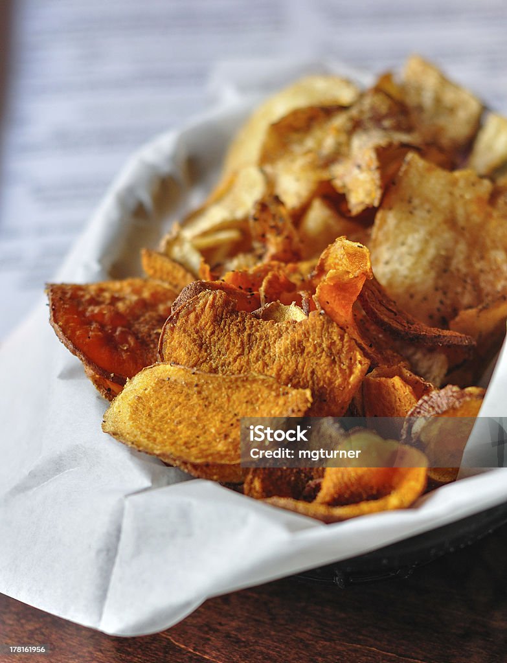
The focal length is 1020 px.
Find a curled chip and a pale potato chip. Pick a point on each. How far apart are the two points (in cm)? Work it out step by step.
Curled chip: pixel (266, 348), depth ≈ 28.5 cm
Pale potato chip: pixel (197, 415), depth ≈ 27.6 cm
Gap in the image plane ≈ 2.6 cm
Depth gap = 28.5 - 27.6 = 0.9 cm
Straight-line distance = √(gap in the image plane² + depth gap²) = √(2.6² + 0.9²) = 2.8 cm
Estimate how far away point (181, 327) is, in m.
0.286
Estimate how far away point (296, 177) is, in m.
0.376
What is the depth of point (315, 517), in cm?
26.2
